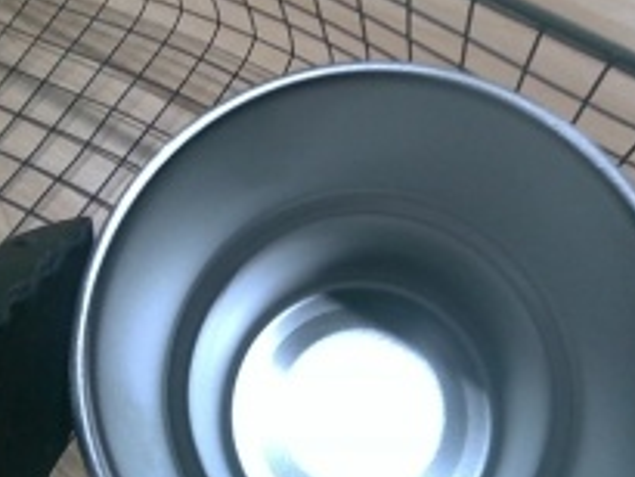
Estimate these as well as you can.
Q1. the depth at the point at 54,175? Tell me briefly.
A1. Somewhere near 194 millimetres.

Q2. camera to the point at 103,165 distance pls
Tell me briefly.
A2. It's 194 millimetres away.

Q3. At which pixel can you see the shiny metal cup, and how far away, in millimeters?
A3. 388,339, 109 millimetres

